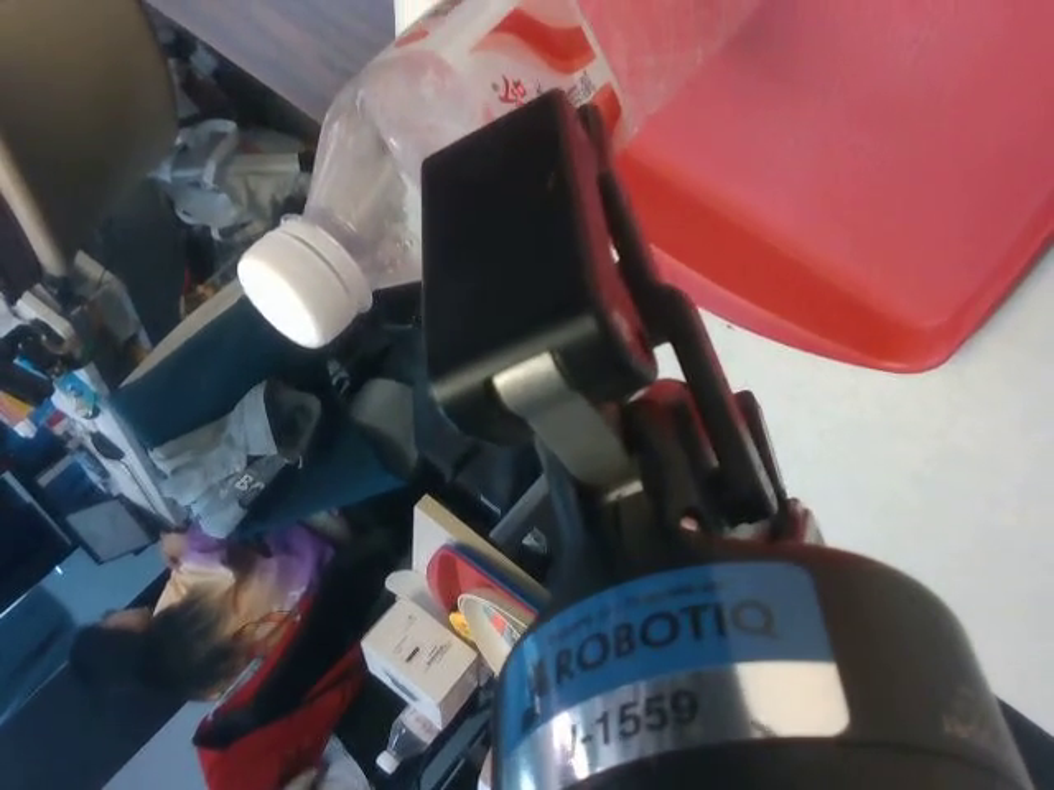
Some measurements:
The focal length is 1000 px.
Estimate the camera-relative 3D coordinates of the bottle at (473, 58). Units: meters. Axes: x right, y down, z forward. (-0.015, -0.096, 0.274)
